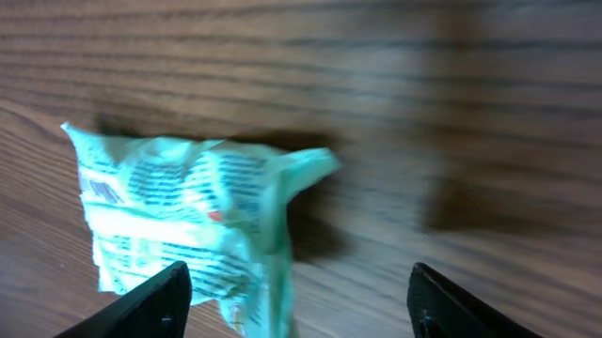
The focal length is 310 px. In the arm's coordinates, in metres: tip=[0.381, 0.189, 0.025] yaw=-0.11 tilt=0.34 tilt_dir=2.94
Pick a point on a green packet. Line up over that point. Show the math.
Green packet: pixel (184, 197)
Going straight down, the gripper lands at: (324, 225)
Gap right in the picture ≈ -0.047 m
Gap up in the picture ≈ 0.016 m
Picture right, in the arm's axes = (cos(yaw), sin(yaw)) = (cos(-0.11), sin(-0.11)) = (0.994, -0.110)
Picture up, in the arm's axes = (-sin(yaw), cos(yaw)) = (0.110, 0.994)
Move = gap right · picture right + gap up · picture up = -0.047 · (0.994, -0.110) + 0.016 · (0.110, 0.994) = (-0.045, 0.021) m
New position = tip + move = (0.381, 0.189) + (-0.045, 0.021) = (0.336, 0.210) m
Distance to move = √((-0.045)² + 0.021²) = 0.050 m
Lined up before moving (within 0.02 m)? 0.050 ≥ 0.02, so no
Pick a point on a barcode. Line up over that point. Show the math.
Barcode: pixel (92, 186)
Going straight down, the gripper lands at: (324, 225)
Gap right in the picture ≈ -0.096 m
Gap up in the picture ≈ 0.012 m
Picture right, in the arm's axes = (cos(yaw), sin(yaw)) = (cos(-0.11), sin(-0.11)) = (0.994, -0.110)
Picture up, in the arm's axes = (-sin(yaw), cos(yaw)) = (0.110, 0.994)
Move = gap right · picture right + gap up · picture up = -0.096 · (0.994, -0.110) + 0.012 · (0.110, 0.994) = (-0.094, 0.022) m
New position = tip + move = (0.381, 0.189) + (-0.094, 0.022) = (0.287, 0.211) m
Distance to move = √((-0.094)² + 0.022²) = 0.097 m
Lined up before moving (within 0.02 m)? 0.097 ≥ 0.02, so no
